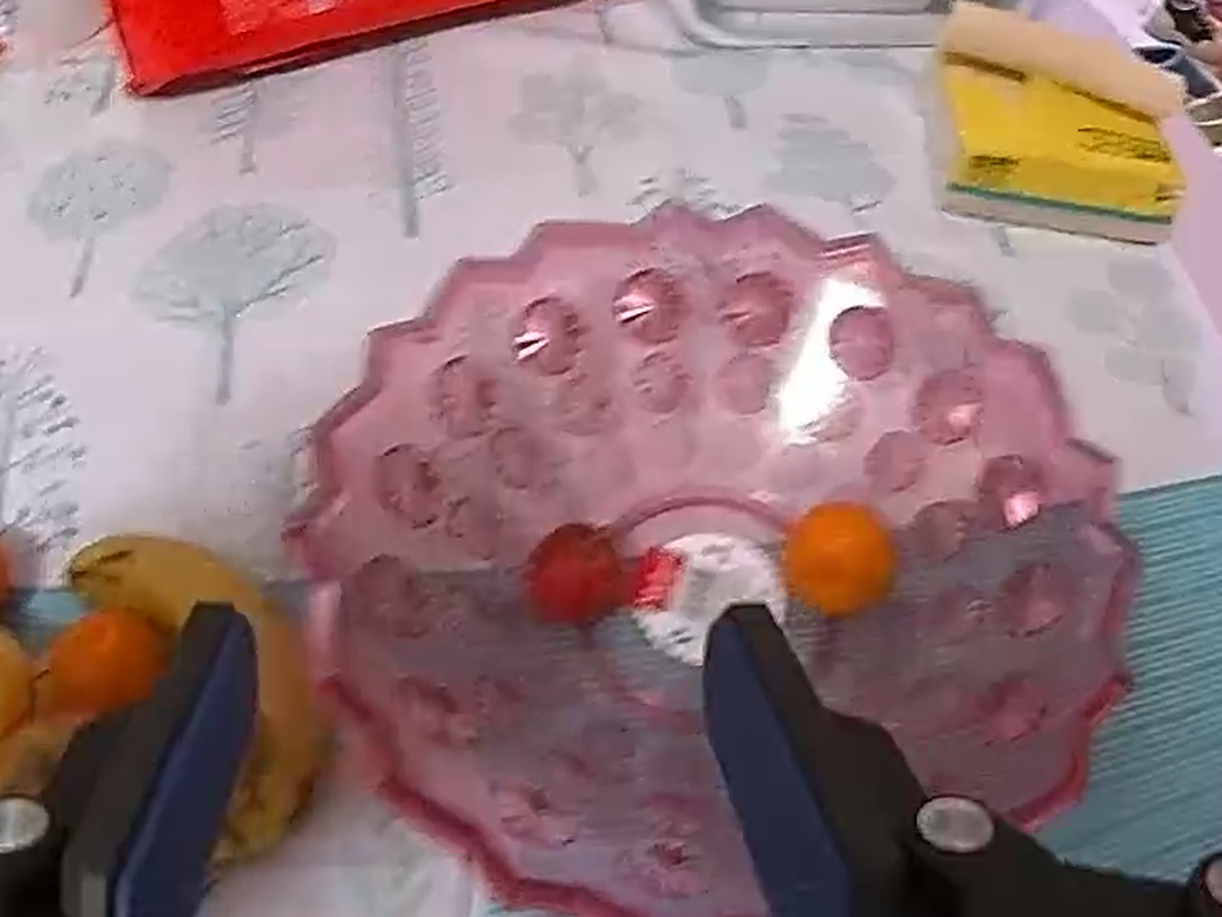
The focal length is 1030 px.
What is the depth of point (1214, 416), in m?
0.397
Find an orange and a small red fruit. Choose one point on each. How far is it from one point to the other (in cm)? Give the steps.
Orange: pixel (842, 554), depth ≈ 32.8 cm
Small red fruit: pixel (572, 577), depth ≈ 34.1 cm
Gap in the image plane ≈ 9.2 cm
Depth gap = 34.1 - 32.8 = 1.3 cm
Straight-line distance = √(gap in the image plane² + depth gap²) = √(9.2² + 1.3²) = 9.3 cm
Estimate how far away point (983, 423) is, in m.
0.349
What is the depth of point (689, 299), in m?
0.398
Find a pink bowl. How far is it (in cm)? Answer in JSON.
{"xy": [684, 379], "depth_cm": 39.9}
